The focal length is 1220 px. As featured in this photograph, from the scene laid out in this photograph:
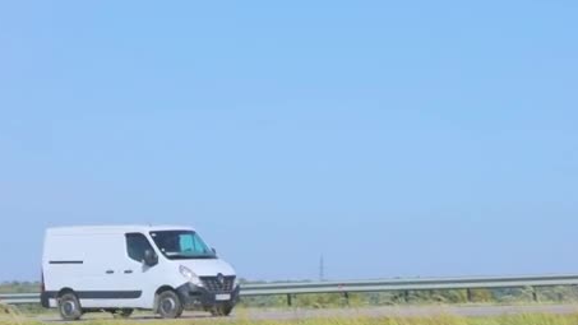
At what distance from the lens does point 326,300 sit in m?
31.5

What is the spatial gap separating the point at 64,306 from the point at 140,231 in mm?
2739

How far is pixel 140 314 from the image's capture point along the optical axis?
29.7 m

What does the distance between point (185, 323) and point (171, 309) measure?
8.01 metres

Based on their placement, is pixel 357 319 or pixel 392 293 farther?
pixel 392 293

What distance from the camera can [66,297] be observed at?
28.5 meters

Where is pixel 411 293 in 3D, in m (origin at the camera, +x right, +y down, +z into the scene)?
(3.13, 3.36, 31.13)

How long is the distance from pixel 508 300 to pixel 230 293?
6.26 meters

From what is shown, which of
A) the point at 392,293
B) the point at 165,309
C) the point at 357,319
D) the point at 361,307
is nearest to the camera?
the point at 357,319

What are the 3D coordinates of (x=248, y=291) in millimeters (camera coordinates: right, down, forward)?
(-1065, 3366, 31870)

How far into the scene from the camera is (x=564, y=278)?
2909 centimetres

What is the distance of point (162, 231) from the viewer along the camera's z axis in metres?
27.5

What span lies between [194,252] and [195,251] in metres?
0.10

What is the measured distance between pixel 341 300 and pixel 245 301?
14.6 feet

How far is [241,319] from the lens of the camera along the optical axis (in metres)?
18.8

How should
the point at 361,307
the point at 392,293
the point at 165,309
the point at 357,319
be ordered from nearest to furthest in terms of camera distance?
1. the point at 357,319
2. the point at 361,307
3. the point at 165,309
4. the point at 392,293

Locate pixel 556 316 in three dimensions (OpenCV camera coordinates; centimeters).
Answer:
(373, 215, 1687)

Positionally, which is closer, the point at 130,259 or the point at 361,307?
the point at 361,307

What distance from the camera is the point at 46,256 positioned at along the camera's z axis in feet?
95.6

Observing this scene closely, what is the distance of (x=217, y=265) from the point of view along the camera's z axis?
27249 mm

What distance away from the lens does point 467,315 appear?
61.0 feet

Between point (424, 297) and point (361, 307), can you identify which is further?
point (424, 297)

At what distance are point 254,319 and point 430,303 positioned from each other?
4.63m
